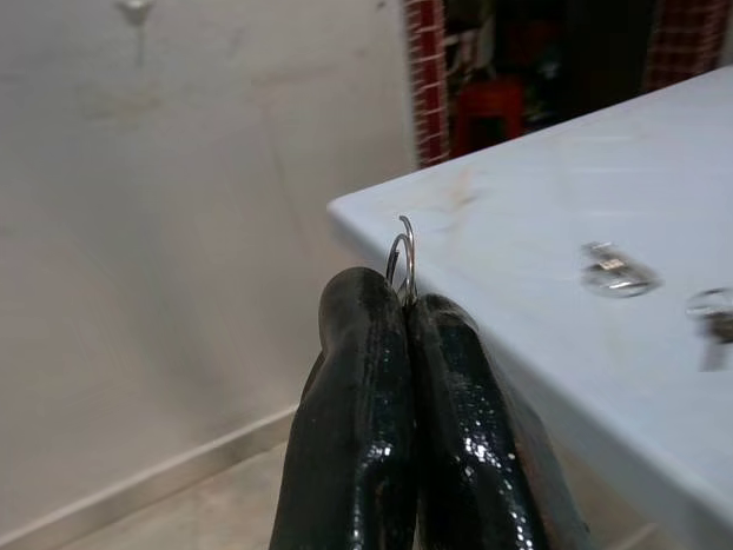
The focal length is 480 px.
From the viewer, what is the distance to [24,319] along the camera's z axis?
0.847 m

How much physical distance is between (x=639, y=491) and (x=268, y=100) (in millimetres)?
817

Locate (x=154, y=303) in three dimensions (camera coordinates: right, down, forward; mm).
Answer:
(-401, 53, 919)

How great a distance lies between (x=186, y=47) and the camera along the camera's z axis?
811 mm

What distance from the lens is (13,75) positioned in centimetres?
78.2

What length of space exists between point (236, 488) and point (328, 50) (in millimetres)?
929

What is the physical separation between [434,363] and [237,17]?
899mm

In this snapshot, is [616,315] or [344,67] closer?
[616,315]

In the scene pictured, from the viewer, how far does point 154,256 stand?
2.921 feet

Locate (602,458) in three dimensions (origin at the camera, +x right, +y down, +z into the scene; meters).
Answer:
(0.127, 0.099, 0.261)

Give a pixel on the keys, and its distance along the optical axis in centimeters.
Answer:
(718,326), 30.9 centimeters

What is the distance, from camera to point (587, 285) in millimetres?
364

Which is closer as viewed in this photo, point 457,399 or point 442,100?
point 457,399

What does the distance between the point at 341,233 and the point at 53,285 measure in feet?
1.982

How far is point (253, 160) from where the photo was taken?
2.941 ft

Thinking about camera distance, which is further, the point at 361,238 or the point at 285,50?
the point at 285,50

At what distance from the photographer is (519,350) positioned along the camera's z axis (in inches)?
12.36

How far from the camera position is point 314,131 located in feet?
3.000
